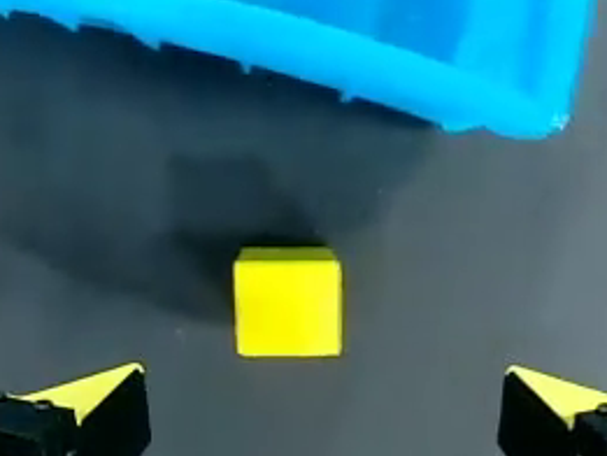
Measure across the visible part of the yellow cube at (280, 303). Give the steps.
True size ≈ 3.2 cm
Endpoints: (233, 303), (343, 303)
Apparent size = 343 - 233 = 110 px
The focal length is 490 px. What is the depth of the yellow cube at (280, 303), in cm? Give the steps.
Depth = focal length * true size / apparent size = 490 * 3.2 / 110 = 14.3 cm
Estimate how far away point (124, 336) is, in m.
0.17
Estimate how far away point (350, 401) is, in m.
0.18
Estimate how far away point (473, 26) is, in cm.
16.5
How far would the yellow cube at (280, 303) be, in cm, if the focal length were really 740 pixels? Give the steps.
Depth = focal length * true size / apparent size = 740 * 3.2 / 110 = 21.5 cm
